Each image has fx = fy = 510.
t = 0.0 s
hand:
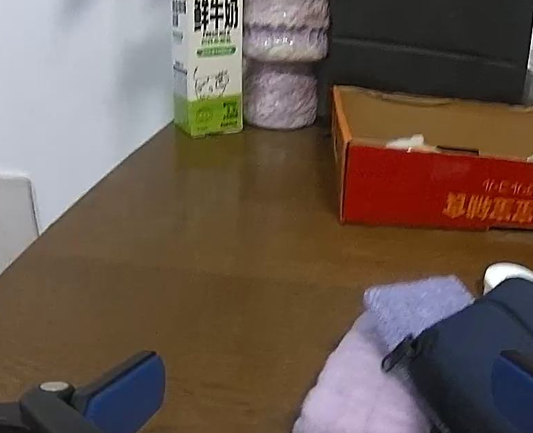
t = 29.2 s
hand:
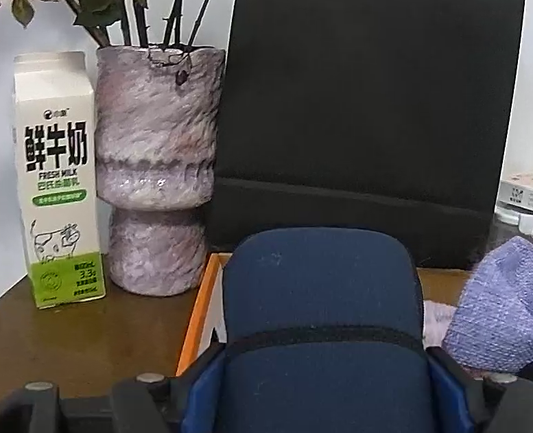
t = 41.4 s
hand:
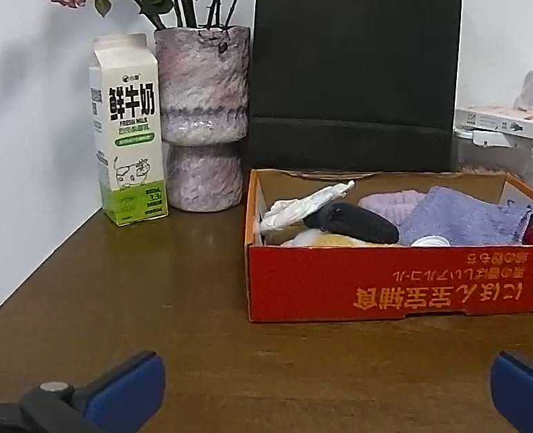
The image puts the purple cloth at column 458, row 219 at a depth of 47.7 centimeters.
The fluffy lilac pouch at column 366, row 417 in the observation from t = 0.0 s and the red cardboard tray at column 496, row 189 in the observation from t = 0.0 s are 27.7 centimeters apart.
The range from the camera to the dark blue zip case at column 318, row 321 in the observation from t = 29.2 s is 13.4 centimeters.
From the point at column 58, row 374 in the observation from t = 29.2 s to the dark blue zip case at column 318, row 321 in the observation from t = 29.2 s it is 30.3 centimeters.
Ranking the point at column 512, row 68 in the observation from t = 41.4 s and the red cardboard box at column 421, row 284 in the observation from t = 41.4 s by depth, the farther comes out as the point at column 512, row 68 in the observation from t = 41.4 s.
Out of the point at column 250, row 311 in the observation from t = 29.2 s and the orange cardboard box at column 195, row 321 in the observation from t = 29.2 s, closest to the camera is the point at column 250, row 311 in the observation from t = 29.2 s.
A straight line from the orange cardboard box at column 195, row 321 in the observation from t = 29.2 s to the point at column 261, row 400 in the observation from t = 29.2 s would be 20.4 centimeters long.
